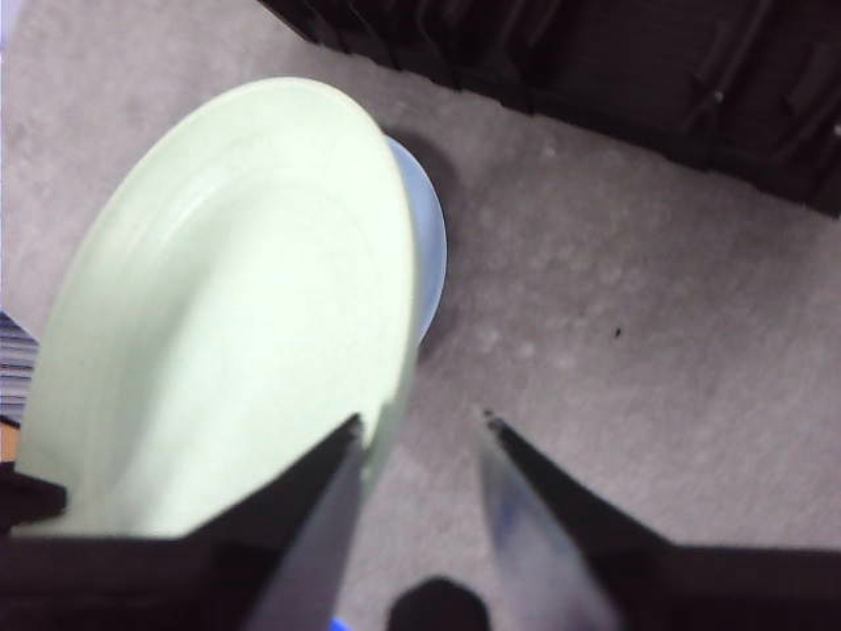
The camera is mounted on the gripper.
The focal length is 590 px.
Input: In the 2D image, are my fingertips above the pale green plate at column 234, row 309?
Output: no
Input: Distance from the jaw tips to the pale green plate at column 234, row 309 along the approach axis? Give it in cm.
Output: 6.5
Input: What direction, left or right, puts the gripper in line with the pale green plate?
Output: left
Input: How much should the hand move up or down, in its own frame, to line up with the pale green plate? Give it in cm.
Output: 0.4 up
